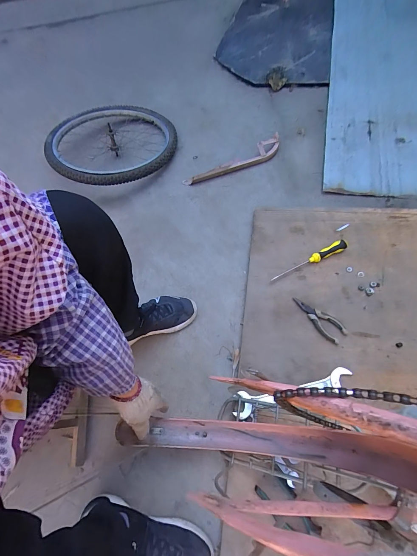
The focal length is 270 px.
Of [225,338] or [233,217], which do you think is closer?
[225,338]

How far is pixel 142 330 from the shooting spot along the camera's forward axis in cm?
71.5

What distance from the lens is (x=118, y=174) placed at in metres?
0.929

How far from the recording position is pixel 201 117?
3.768ft

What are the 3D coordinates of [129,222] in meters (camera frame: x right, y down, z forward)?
(-0.290, -0.204, 0.974)

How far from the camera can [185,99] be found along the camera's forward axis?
1199mm

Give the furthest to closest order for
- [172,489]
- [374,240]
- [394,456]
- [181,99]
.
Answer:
[181,99] → [374,240] → [172,489] → [394,456]

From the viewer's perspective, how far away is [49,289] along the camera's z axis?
24.6 cm

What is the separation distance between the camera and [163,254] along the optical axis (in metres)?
0.877

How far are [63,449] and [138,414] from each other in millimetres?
352

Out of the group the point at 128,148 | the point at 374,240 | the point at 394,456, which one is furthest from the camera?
the point at 128,148

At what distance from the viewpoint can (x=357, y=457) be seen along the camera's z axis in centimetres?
41.6

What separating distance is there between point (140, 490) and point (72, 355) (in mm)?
456

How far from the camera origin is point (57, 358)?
1.145 ft

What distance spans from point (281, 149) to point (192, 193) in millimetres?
374

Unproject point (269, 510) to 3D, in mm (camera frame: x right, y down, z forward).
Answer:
(67, 258, 294)

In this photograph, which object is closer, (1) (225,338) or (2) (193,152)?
(1) (225,338)

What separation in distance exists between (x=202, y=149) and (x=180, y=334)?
2.424ft

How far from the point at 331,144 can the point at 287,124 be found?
18.7 cm

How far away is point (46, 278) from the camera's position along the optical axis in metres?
0.244

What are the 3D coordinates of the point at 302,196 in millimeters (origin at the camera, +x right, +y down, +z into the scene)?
(314, -270, 883)

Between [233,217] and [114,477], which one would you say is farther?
[233,217]

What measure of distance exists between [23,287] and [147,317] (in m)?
0.486
